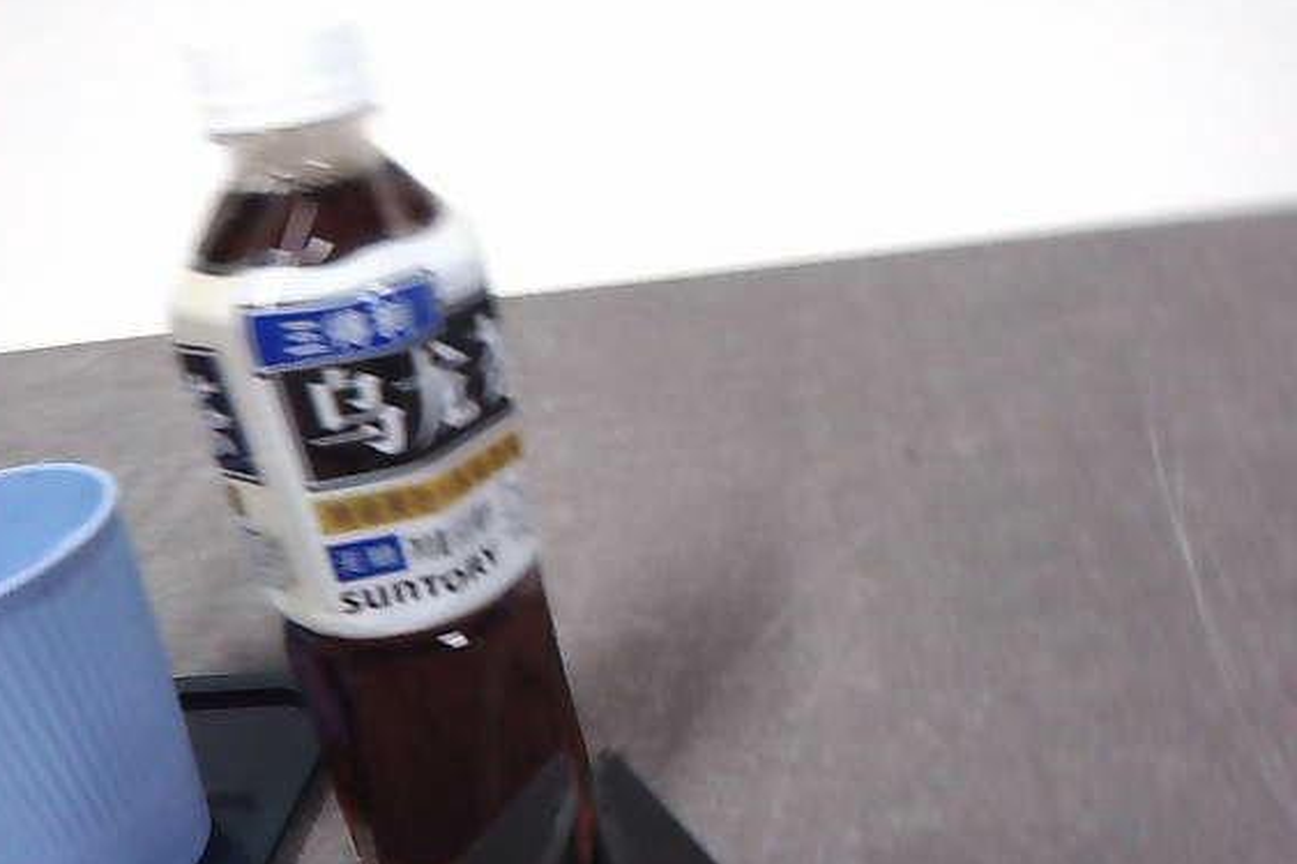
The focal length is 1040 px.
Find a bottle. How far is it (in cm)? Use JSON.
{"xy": [337, 332], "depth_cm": 17.8}
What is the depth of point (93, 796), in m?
0.26
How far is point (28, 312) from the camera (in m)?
0.75
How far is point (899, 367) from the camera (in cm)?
51.0
